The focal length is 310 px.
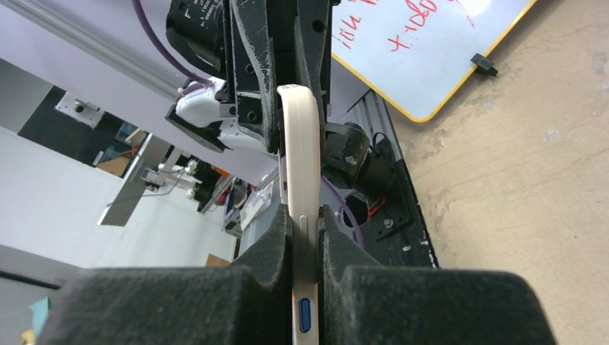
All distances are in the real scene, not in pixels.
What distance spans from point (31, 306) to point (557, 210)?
2783 mm

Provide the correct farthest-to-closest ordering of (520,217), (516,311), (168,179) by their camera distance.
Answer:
(168,179)
(520,217)
(516,311)

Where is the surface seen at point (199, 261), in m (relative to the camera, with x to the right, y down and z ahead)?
(-1.000, 0.757, 2.796)

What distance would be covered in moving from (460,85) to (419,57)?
83 mm

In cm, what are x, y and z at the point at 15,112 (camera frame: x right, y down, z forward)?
(-237.8, -52.5, 248.6)

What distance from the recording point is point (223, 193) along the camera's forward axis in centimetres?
161.2

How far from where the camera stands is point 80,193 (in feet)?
8.21

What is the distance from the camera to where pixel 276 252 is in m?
0.09

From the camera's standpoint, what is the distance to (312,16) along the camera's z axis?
0.590 ft

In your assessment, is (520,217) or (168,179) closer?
(520,217)

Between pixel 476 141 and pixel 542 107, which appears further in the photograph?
pixel 476 141

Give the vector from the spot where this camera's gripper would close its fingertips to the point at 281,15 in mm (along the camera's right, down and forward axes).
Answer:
(-15, -109, 30)

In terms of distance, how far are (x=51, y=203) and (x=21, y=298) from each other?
0.69 meters

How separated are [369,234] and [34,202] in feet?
9.20

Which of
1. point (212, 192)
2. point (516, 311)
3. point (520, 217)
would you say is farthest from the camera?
point (212, 192)

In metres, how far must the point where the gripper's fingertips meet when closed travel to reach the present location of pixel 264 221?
0.75

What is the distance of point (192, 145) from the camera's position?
1.01 meters

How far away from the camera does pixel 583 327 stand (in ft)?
0.84

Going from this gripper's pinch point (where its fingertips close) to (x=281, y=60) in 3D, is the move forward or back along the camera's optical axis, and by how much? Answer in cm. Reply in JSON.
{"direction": "forward", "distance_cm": 2.5}

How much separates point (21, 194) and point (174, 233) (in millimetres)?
1117

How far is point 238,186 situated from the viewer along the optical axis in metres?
1.39

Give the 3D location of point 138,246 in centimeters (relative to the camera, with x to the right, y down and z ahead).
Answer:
(-142.4, 56.8, 257.2)

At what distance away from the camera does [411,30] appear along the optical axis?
486 millimetres

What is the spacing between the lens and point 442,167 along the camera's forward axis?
0.46 metres

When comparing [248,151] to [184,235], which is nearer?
[248,151]

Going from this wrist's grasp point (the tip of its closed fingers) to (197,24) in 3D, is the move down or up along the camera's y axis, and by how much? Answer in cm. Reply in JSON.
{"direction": "up", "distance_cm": 14.1}

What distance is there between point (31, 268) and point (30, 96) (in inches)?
56.30
